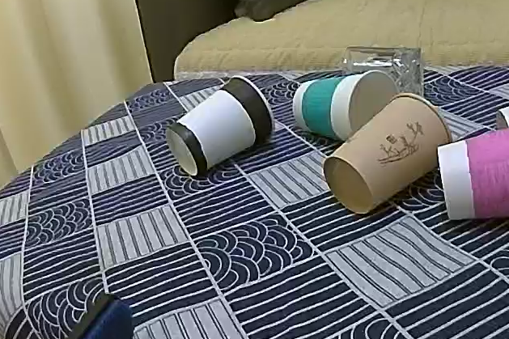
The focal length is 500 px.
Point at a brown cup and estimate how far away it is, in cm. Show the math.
Pixel: (386, 150)
Opposite edges: (339, 201), (437, 112)
Size in the image = sqrt((437 - 339)^2 + (201 - 112)^2) = 132 px
Real size ≈ 10.5 cm
Depth = focal length * real size / size in the image = 500 * 10.5 / 132 = 39.8 cm
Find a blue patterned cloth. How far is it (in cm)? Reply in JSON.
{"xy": [375, 298], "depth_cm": 29.4}
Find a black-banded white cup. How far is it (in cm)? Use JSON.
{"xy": [220, 129], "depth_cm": 46.7}
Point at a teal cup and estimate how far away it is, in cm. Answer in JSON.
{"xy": [338, 104], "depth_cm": 45.2}
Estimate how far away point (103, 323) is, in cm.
9.9
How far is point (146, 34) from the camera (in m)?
1.131
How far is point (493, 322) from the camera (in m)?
0.259
